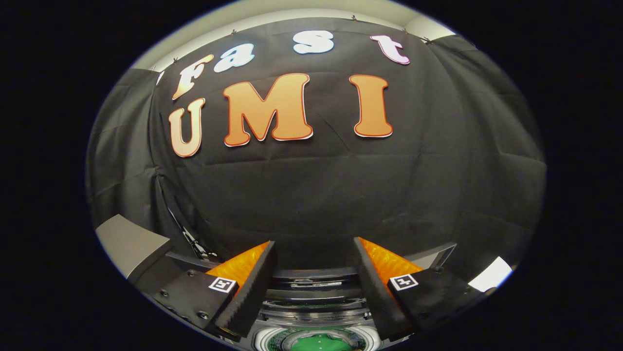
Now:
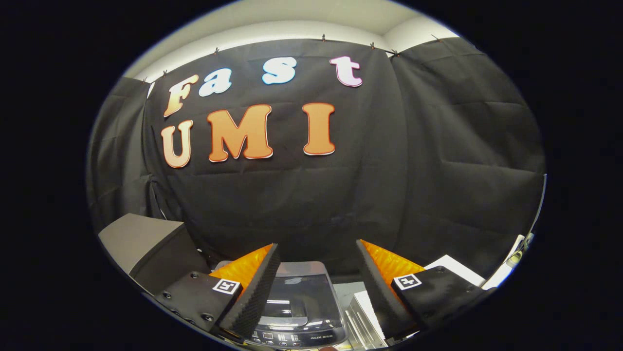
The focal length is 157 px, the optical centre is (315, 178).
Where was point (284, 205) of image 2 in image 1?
[327, 204]
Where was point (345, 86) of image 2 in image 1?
[394, 62]
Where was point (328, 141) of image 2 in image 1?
[384, 121]
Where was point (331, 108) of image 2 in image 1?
[383, 82]
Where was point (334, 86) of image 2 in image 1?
[381, 61]
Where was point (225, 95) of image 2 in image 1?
[247, 67]
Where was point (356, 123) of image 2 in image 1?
[411, 102]
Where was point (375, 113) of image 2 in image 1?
[429, 94]
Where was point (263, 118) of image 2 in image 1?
[298, 89]
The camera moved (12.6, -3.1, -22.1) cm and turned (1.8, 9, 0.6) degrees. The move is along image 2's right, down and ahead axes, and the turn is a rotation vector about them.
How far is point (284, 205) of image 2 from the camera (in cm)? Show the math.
Match in image 1: (327, 204)
Lens distortion: small
Corrected for the turn = (327, 204) rotated by (-1.8, -9, -0.6) degrees = (303, 209)
Parallax in x = 303 - 284 = 19 px
Pixels from centre = 303 - 315 = -12 px
Depth = (focal length * move right - pixels from centre * move ahead) / parallax = (157 * 12.6 - (-12) * (-22.1)) / 19 = (1978.2 - 265.2) / 19 = 1713 / 19 = 90.2 cm
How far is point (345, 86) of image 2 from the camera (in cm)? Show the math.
Match in image 1: (394, 62)
Lens distortion: too large to triangulate
Depth ~ 80.4 cm
